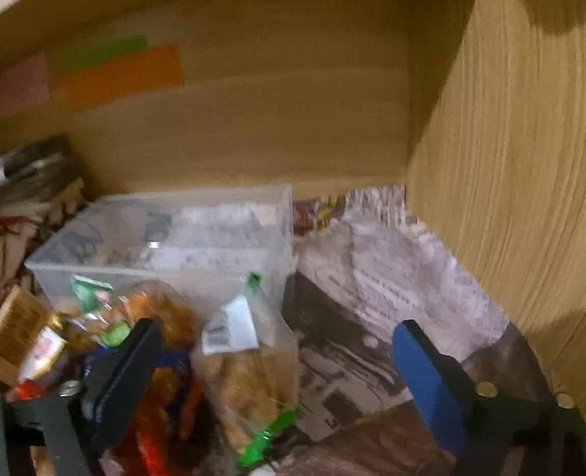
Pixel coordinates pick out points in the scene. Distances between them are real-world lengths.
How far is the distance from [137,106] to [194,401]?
0.399m

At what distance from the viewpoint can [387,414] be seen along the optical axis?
0.168 meters

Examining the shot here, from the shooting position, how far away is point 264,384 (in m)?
0.139

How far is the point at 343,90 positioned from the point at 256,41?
0.134 metres

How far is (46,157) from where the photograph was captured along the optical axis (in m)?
0.359

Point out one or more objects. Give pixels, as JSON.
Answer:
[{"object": "side wall", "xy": [563, 209]}, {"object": "transparent box", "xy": [183, 235]}]

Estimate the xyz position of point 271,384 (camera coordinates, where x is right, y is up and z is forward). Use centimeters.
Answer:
(-1.0, -7.1, 13.9)

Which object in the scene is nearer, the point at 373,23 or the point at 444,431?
the point at 444,431

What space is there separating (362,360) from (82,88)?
507mm

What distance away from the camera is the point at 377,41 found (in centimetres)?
35.3

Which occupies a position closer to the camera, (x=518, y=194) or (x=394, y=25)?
(x=518, y=194)

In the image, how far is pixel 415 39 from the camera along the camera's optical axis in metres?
0.328

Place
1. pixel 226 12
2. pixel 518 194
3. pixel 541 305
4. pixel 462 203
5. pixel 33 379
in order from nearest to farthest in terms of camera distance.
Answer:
pixel 33 379 → pixel 541 305 → pixel 518 194 → pixel 462 203 → pixel 226 12

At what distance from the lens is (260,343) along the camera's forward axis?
16.0cm

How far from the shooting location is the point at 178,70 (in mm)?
364

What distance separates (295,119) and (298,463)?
1.294ft

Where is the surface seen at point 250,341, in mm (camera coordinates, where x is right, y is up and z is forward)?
(-23, -56, 162)

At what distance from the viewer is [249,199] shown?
35.4cm
